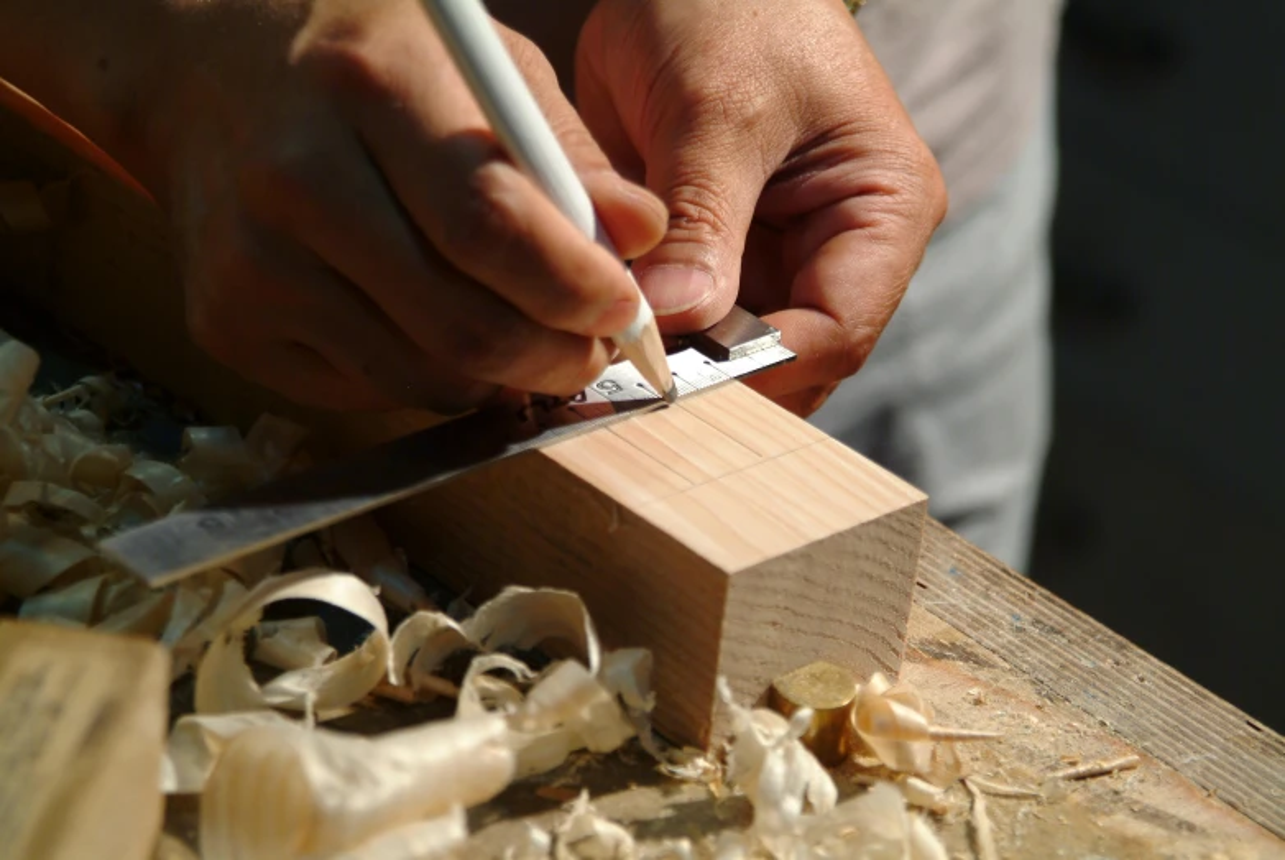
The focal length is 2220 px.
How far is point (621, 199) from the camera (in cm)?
39.8
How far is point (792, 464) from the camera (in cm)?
40.7
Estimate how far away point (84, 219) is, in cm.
52.0
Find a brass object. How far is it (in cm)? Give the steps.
Location: (824, 707)
Endpoints: (802, 668), (842, 762)
Apparent size = sqrt((842 - 802)^2 + (762 - 668)^2) = 102 px
Real size: about 1.8 cm
Depth = focal length * real size / apparent size = 2220 * 1.8 / 102 = 39.2 cm
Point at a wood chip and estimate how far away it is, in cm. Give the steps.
Location: (1098, 768)
Endpoints: (1049, 776), (1141, 760)
Apparent size = sqrt((1141 - 1049)^2 + (776 - 760)^2) = 93 px
Real size: about 1.7 cm
Depth = focal length * real size / apparent size = 2220 * 1.7 / 93 = 40.6 cm
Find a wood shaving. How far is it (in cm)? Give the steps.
Location: (301, 683)
Endpoints: (196, 686), (386, 619)
Apparent size = sqrt((386 - 196)^2 + (686 - 619)^2) = 201 px
Real size: about 3.5 cm
Depth = focal length * real size / apparent size = 2220 * 3.5 / 201 = 38.7 cm
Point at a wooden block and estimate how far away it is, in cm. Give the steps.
Location: (695, 543)
Endpoints: (395, 508), (912, 573)
Apparent size = sqrt((912 - 395)^2 + (573 - 508)^2) = 521 px
Real size: about 9.4 cm
Depth = focal length * real size / apparent size = 2220 * 9.4 / 521 = 40.1 cm
